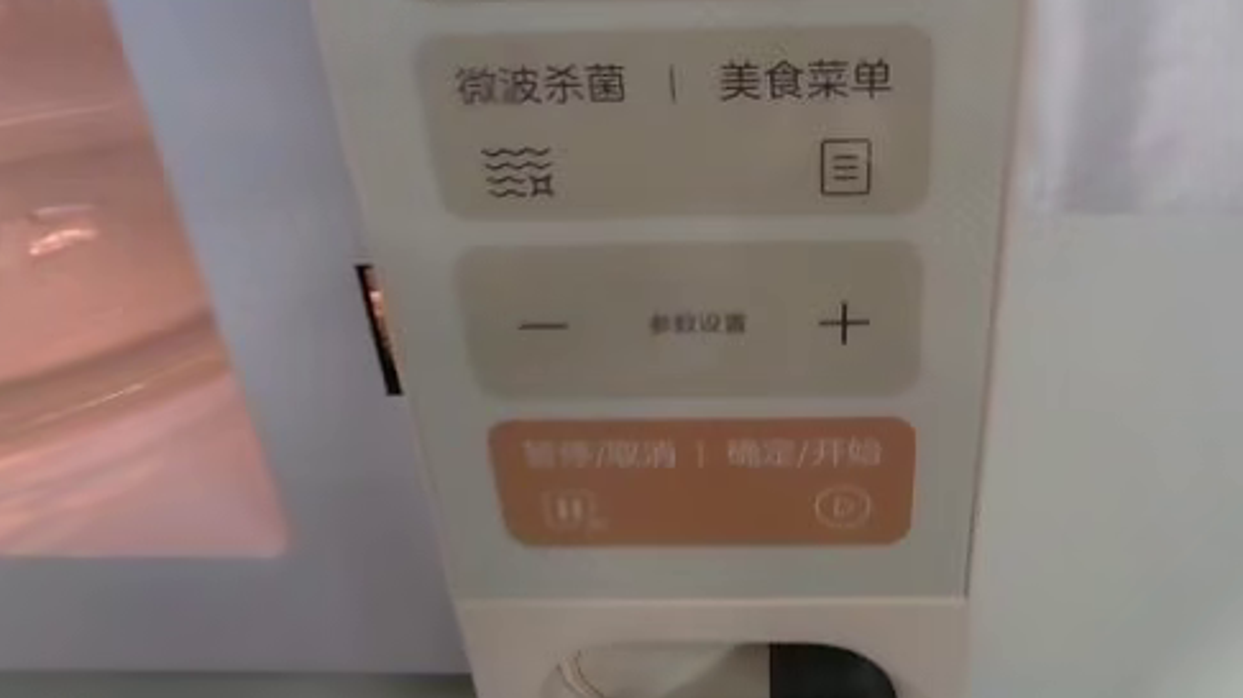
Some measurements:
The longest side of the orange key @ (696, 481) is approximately 59 millimetres.
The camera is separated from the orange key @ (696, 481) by 142 millimetres.
